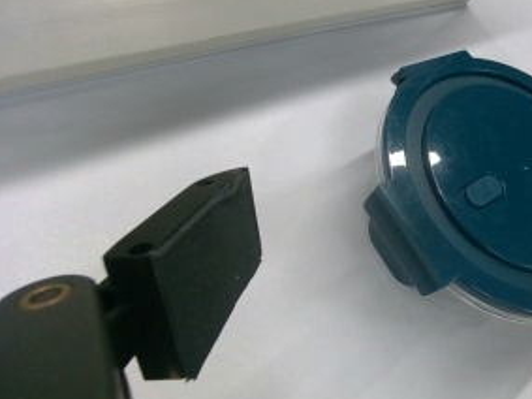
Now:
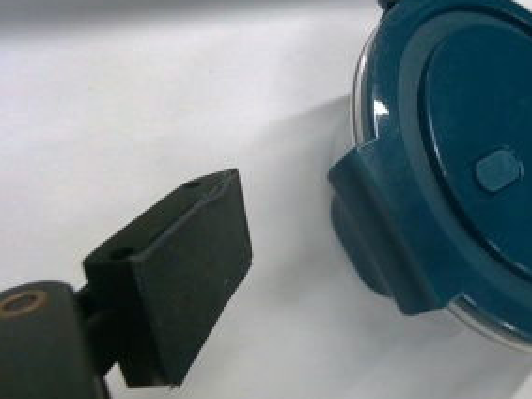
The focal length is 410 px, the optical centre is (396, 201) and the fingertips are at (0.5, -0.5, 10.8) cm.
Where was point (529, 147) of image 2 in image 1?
[510, 171]
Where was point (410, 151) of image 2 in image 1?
[417, 184]
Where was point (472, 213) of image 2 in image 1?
[465, 222]
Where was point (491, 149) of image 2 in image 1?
[479, 176]
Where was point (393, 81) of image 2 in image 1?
[402, 138]
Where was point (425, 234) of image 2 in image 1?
[431, 238]
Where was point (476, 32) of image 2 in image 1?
[466, 91]
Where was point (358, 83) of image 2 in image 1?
[378, 142]
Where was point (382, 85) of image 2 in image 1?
[394, 142]
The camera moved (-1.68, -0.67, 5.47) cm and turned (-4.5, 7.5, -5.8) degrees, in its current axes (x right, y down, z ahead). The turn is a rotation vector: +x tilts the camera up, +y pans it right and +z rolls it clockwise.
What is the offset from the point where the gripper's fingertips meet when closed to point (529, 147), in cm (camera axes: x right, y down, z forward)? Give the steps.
Same point in image 1: (510, 171)
Lens distortion: small
With the camera's turn undone = (510, 171) rotated by (4.5, -7.5, 5.8) degrees = (459, 148)
Disparity in x = 459 - 529 = -70 px
Pixels from centre = 459 - 396 = 63 px
Depth = (focal length * move right - pixels from centre * move ahead) / disparity = (410 * (-1.68) - 63 * 5.47) / (-70) = (-688.8 - 344.61) / (-70) = -1033.41 / (-70) = 14.8 cm
Right of the camera = (x - centre x) * depth / focal length = (529 - 396) * 14.8 / 410 = 4.8 cm
Down from the camera = (y - centre y) * depth / focal length = (147 - 201) * 14.8 / 410 = -1.9 cm
From the fingertips = (right, down, depth) - fingertips = (4.8, -1.9, 14.8) - (0.5, -0.5, 10.8) = (4.3, -1.4, 4.0) cm
Between the fingers? no
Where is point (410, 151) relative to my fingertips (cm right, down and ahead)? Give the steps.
Same point in image 1: (417, 184)
Lens distortion: small
With the camera's turn undone = (417, 184) rotated by (4.5, -7.5, 5.8) degrees = (367, 151)
Disparity in x = 367 - 410 = -43 px
Pixels from centre = 367 - 396 = -29 px
Depth = (focal length * move right - pixels from centre * move ahead) / disparity = (410 * (-1.68) - (-29) * 5.47) / (-43) = (-688.8 - (-158.63)) / (-43) = -530.17 / (-43) = 12.3 cm
Right of the camera = (x - centre x) * depth / focal length = (410 - 396) * 12.3 / 410 = 0.4 cm
Down from the camera = (y - centre y) * depth / focal length = (151 - 201) * 12.3 / 410 = -1.5 cm
From the fingertips = (right, down, depth) - fingertips = (0.4, -1.5, 12.3) - (0.5, -0.5, 10.8) = (-0.1, -1.0, 1.5) cm
Between the fingers? no
